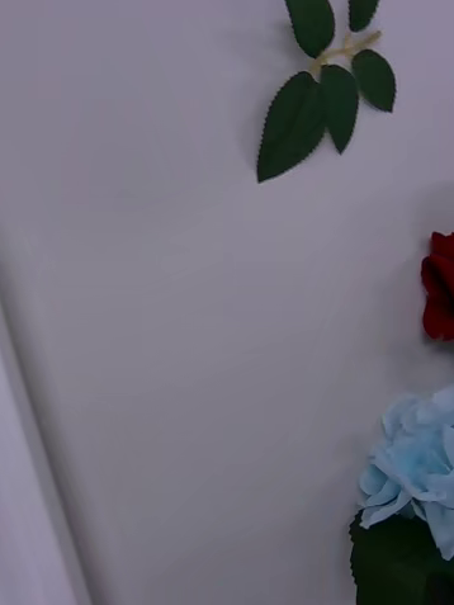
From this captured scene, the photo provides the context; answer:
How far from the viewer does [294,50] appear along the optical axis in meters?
0.351

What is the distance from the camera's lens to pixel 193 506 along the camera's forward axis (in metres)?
0.296

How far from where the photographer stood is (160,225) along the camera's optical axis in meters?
0.310

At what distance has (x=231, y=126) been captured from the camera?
0.331 meters

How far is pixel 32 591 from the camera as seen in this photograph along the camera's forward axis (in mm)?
261

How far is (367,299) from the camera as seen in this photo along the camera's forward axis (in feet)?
1.138

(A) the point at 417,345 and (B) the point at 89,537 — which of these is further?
(A) the point at 417,345

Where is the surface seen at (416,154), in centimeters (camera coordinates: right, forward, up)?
(13.5, 37.2, 10.6)

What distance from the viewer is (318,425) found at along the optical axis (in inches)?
12.83

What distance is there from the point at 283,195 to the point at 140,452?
7.42 inches

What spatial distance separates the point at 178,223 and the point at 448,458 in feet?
0.692

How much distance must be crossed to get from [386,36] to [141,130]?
196mm

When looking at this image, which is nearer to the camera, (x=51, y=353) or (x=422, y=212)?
(x=51, y=353)

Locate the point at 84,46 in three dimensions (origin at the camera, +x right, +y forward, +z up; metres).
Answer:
(-0.087, 0.309, 0.156)

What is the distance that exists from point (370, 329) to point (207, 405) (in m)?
0.126

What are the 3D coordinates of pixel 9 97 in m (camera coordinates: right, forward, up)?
(-0.127, 0.292, 0.120)

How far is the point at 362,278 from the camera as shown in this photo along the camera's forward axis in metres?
0.347

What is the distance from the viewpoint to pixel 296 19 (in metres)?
0.327

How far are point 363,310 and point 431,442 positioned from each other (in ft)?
0.316

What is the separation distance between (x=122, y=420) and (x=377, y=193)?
0.761ft

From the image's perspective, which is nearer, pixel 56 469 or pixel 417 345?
pixel 56 469
